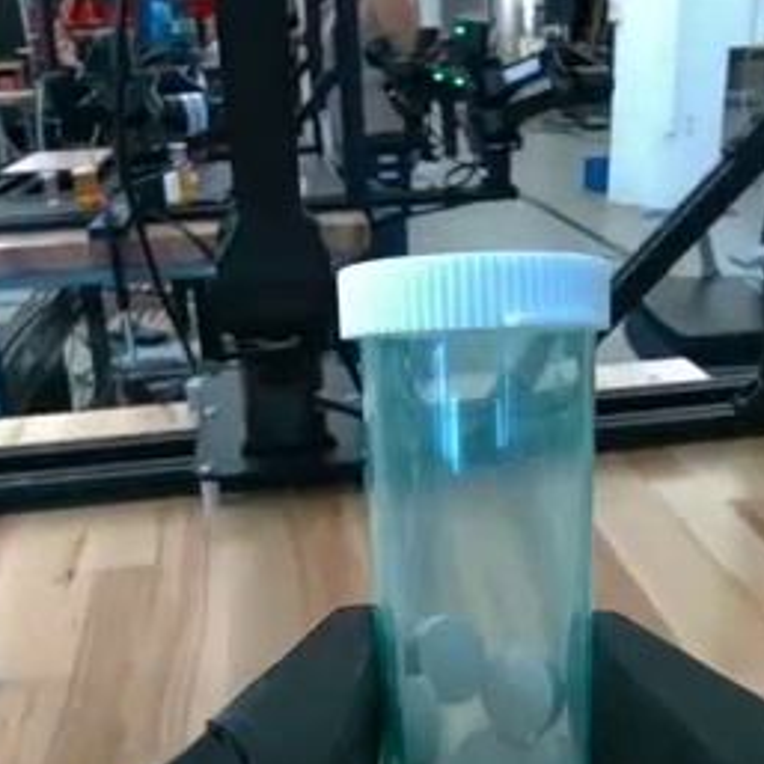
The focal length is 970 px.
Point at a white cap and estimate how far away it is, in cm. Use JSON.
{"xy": [477, 289], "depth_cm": 8.8}
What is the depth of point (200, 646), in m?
0.492
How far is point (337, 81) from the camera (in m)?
1.699
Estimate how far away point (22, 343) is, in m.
1.916
